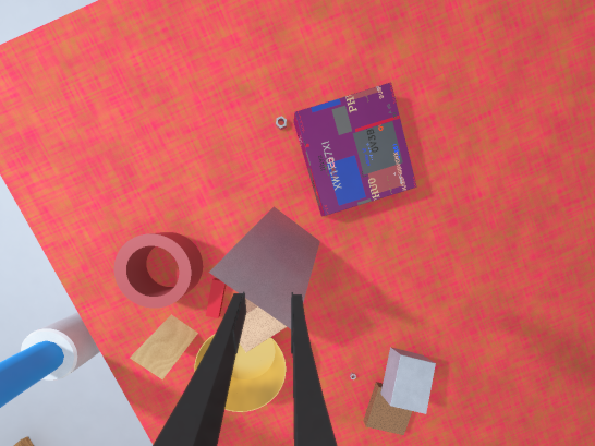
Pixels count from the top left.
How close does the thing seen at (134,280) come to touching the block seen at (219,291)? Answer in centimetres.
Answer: 2.2
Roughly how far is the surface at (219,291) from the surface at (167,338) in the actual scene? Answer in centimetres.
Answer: 10.8
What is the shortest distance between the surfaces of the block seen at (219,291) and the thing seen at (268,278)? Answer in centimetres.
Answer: 6.2
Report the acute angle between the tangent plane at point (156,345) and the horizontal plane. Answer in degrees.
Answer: 57
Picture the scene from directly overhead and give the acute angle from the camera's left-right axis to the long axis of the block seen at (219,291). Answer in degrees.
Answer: 78
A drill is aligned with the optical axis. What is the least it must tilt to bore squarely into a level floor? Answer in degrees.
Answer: 4
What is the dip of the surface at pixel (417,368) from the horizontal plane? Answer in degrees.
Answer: 10
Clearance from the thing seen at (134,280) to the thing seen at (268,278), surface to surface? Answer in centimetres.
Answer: 7.2
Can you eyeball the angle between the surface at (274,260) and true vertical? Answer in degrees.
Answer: 26
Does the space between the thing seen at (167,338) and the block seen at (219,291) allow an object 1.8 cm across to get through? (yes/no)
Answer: Yes
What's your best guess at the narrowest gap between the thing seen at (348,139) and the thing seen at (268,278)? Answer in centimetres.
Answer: 3.4
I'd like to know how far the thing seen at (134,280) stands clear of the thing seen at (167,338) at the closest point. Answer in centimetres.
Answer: 3.1
